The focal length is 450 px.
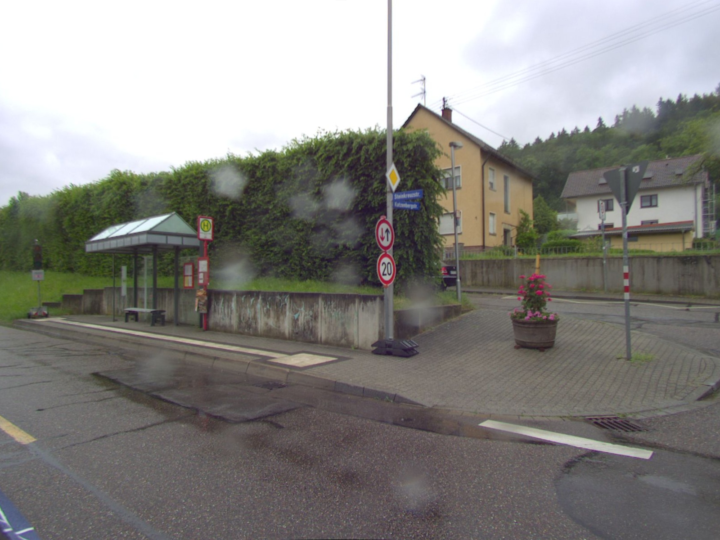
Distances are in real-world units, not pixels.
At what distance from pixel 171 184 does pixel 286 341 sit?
9.82 meters

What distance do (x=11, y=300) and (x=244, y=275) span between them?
13.2 metres

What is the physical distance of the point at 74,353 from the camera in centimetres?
949

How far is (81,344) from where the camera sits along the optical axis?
1098 cm

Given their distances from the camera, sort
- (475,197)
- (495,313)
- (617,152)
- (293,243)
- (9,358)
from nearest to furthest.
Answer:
1. (617,152)
2. (9,358)
3. (495,313)
4. (293,243)
5. (475,197)

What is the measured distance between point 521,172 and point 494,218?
6.07 metres

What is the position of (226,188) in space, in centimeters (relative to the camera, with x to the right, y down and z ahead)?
(-432, -256, 1438)

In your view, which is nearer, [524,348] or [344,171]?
[524,348]

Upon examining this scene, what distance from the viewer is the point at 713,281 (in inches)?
559

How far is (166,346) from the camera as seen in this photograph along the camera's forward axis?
9392 millimetres

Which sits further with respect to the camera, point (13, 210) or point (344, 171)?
point (13, 210)

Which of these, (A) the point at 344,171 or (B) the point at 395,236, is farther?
(A) the point at 344,171

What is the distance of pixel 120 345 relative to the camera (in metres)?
10.6

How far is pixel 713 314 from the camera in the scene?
10833 mm

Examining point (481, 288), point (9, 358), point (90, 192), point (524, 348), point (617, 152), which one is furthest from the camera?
point (90, 192)

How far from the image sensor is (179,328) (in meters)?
12.9

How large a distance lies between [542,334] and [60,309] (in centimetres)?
1830

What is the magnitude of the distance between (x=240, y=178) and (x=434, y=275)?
712 cm

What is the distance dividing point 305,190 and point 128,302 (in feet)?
28.0

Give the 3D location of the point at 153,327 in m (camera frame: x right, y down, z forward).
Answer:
(-6.30, 1.69, 13.46)

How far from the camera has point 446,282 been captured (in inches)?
420

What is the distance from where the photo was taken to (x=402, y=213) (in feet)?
34.1

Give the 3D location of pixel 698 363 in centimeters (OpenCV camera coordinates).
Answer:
(468, 126, 639)
